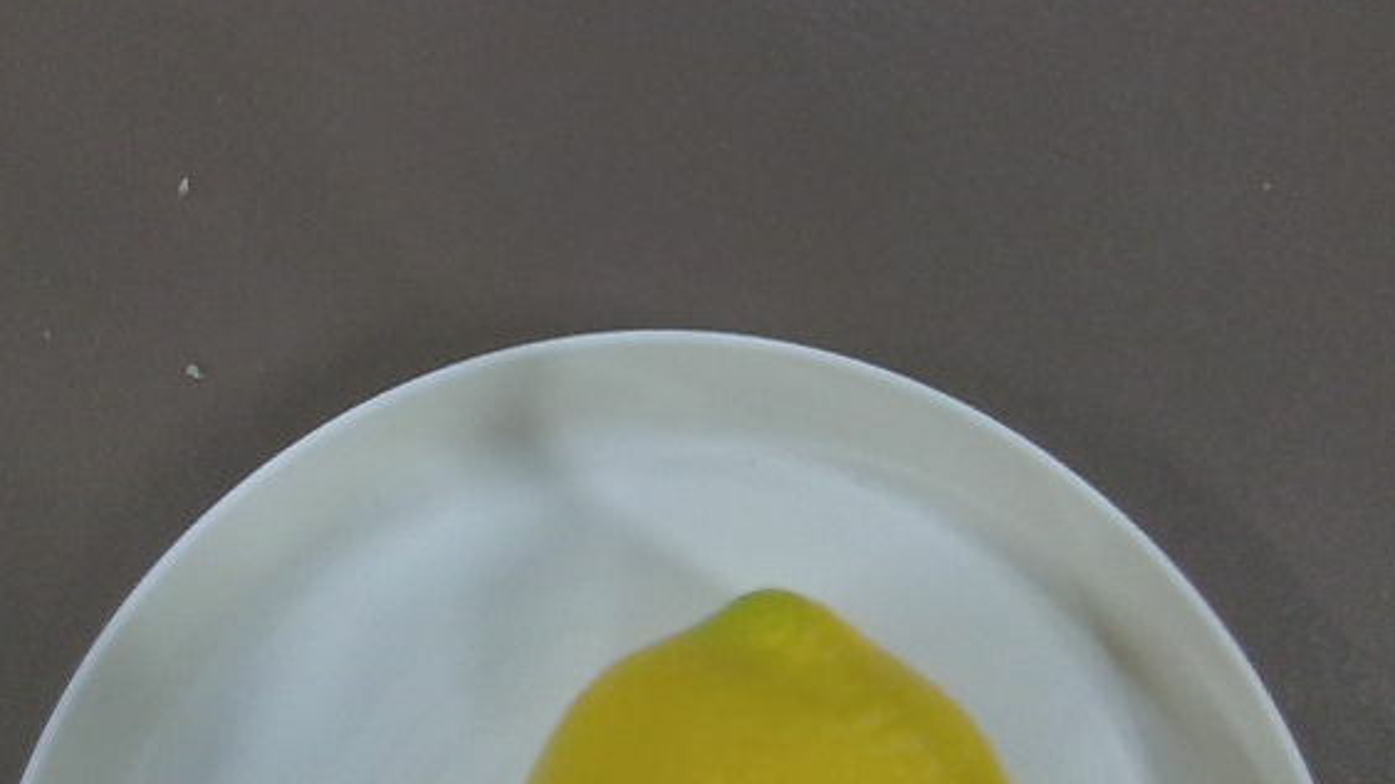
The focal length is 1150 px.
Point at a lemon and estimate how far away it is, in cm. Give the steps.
Location: (765, 738)
Edge pixels: (560, 727), (973, 727)
Span in pixels = 973 - 560 = 413 px
True span ~ 5.6 cm
Distance from the camera = focal length * true span / span in pixels = 1150 * 5.6 / 413 = 15.6 cm
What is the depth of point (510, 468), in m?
0.17
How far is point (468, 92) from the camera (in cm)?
19.0
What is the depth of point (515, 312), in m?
0.18
